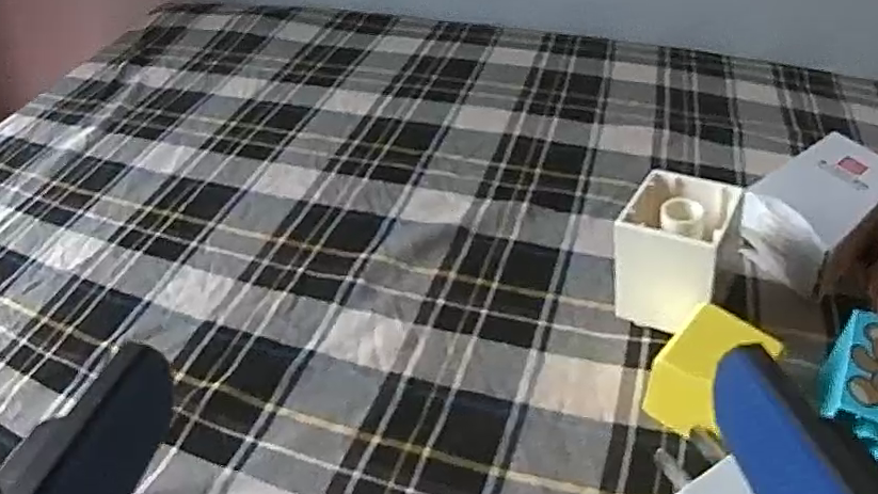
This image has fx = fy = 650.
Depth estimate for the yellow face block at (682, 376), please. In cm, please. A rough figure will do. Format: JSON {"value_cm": 15}
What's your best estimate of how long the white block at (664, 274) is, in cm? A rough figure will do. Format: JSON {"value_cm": 5}
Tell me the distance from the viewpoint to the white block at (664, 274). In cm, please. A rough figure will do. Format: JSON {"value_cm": 18}
